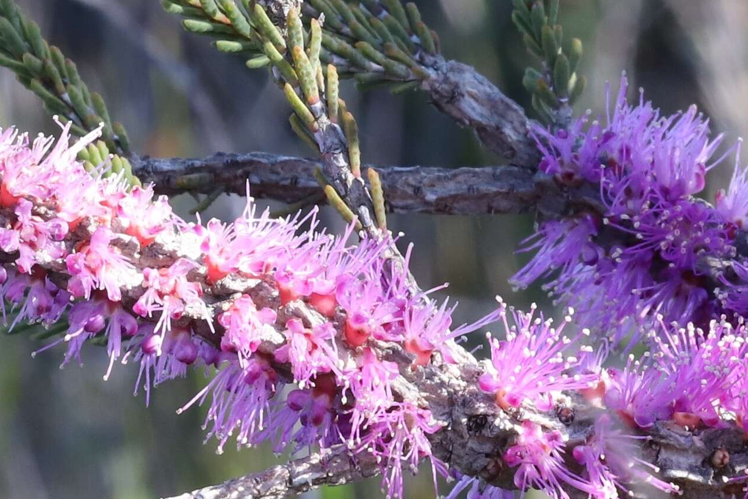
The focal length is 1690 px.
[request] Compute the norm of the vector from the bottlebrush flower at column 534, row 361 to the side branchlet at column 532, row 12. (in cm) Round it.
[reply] 5
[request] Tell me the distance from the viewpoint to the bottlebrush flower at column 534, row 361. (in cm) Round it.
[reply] 18
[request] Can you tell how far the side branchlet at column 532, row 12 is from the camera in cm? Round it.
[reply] 21
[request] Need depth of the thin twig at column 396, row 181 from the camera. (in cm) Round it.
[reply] 19
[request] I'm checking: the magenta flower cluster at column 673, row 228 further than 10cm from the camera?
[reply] yes
